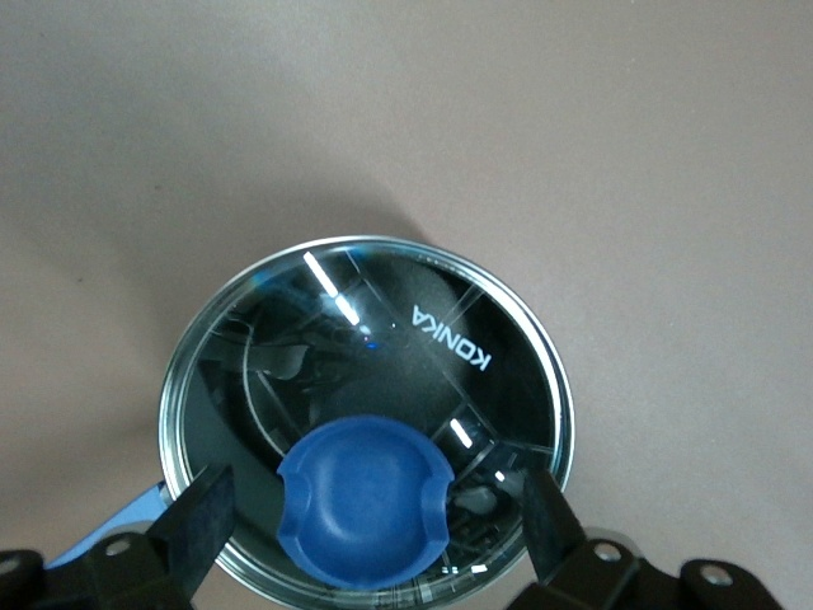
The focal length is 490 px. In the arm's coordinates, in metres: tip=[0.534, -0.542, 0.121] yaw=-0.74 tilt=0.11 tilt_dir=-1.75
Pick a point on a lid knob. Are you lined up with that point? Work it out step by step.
Lid knob: pixel (365, 498)
Going straight down, the gripper lands at: (379, 496)
Error right in the image: about -0.004 m
Error up in the image: about 0.002 m
Image right, in the arm's axes = (cos(yaw), sin(yaw)) = (cos(-0.74), sin(-0.74)) = (0.738, -0.674)
Image up, in the arm's axes = (-sin(yaw), cos(yaw)) = (0.674, 0.738)
Move = error right * image right + error up * image up = -0.004 * (0.738, -0.674) + 0.002 * (0.674, 0.738) = (-0.002, 0.004) m
New position = tip + move = (0.534, -0.542) + (-0.002, 0.004) = (0.532, -0.538) m
Length of the move = sqrt((-0.002)^2 + 0.004^2) = 0.004 m
Lined up (within 0.02 m)? 0.004 < 0.02, so yes
